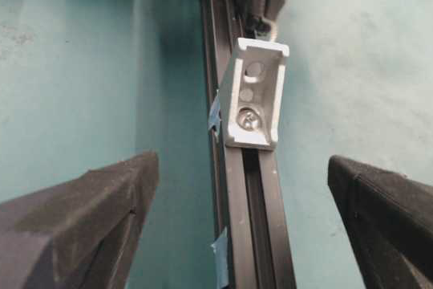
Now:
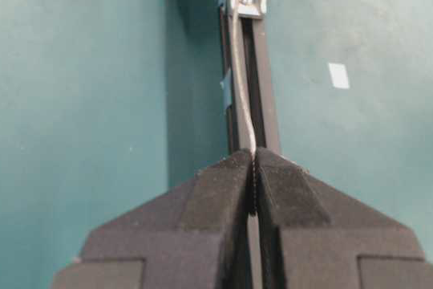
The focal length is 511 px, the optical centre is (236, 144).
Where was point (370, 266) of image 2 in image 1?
moved
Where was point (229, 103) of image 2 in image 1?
[225, 283]
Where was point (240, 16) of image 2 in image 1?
[240, 146]
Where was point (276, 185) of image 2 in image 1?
on the gripper
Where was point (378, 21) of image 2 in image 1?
[416, 144]
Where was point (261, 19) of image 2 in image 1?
[270, 151]
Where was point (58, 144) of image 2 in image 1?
out of view
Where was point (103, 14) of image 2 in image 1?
[51, 136]
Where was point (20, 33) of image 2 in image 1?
out of view
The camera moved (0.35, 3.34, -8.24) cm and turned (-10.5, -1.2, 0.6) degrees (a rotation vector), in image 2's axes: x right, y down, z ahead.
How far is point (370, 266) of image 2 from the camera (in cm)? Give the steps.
In image 1: it moved, so can't triangulate
Depth by eye ≈ 8.9 cm
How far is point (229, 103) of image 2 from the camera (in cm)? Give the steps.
In image 1: (225, 283)
Lens distortion: small
With the camera's turn undone = (225, 283) rotated by (10.5, 1.2, -0.6) degrees = (237, 186)
Shift in y = 186 − 103 = 83 px
Pixels from centre = 186 − 144 = 42 px
Depth = (focal length × move down − pixels from centre × move ahead) ÷ shift = (511 × 3.34 − 42 × (-8.24)) ÷ 83 = (1706.74 − (-346.08)) ÷ 83 = 2052.82 ÷ 83 = 24.7 cm
